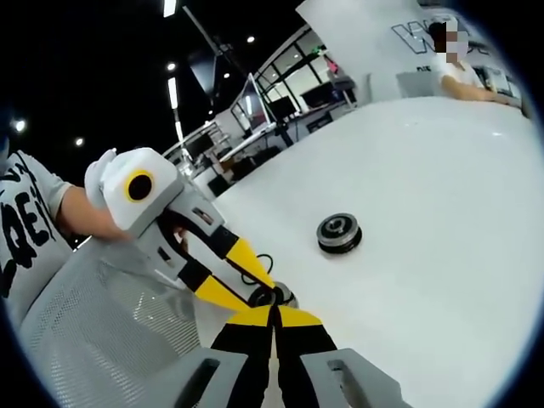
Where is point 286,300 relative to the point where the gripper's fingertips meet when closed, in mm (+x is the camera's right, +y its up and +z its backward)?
(6, -4, -3)

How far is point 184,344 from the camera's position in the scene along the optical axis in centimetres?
13.9

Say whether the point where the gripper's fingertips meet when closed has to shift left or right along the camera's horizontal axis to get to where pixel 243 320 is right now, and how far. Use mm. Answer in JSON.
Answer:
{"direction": "left", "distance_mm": 20}

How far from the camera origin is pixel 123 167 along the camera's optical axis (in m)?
0.101

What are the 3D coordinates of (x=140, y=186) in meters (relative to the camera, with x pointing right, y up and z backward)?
(-0.106, 0.023, -0.113)

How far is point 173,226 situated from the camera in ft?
0.591

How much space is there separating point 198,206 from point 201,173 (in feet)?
10.891

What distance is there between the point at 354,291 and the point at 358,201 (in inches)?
4.70

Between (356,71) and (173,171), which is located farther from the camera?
(356,71)

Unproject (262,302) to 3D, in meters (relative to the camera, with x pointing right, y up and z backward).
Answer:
(-0.010, -0.070, -0.133)

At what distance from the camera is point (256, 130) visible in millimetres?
796

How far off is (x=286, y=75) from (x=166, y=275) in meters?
3.875

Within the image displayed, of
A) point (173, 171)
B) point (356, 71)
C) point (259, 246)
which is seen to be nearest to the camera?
point (173, 171)

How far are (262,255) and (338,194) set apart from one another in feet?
0.432

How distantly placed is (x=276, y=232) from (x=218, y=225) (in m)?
0.104

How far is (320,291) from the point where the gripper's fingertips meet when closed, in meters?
0.036

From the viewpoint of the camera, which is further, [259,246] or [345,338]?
[259,246]

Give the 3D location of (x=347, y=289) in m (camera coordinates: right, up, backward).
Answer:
(0.058, -0.058, -0.125)

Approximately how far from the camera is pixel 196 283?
0.124 meters

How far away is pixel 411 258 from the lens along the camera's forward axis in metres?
0.110

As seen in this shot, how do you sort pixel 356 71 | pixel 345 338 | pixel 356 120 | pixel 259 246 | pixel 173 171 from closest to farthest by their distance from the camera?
1. pixel 345 338
2. pixel 173 171
3. pixel 259 246
4. pixel 356 120
5. pixel 356 71

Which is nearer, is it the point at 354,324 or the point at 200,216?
the point at 354,324

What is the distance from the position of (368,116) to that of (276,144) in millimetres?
1603

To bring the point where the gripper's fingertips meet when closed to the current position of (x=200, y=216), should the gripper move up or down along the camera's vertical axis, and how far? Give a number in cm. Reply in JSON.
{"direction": "up", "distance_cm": 6.1}

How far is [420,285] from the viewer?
3.56 inches

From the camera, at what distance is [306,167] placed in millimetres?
383

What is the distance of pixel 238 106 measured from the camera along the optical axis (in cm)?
404.1
